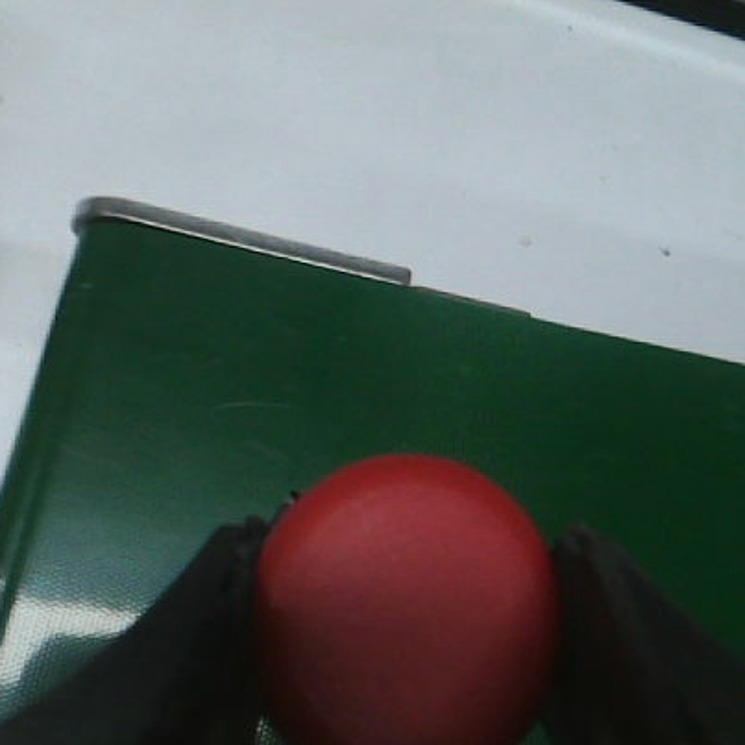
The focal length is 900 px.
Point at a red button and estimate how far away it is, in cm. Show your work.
Location: (409, 592)
Edge pixels: (256, 623), (557, 623)
Size in the image = 557 - 256 = 301 px
Actual size ≈ 3.7 cm
Depth = focal length * actual size / size in the image = 900 * 3.7 / 301 = 11.1 cm
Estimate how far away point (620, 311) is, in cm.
32.0
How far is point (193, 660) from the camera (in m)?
0.087
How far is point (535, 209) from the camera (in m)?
0.324
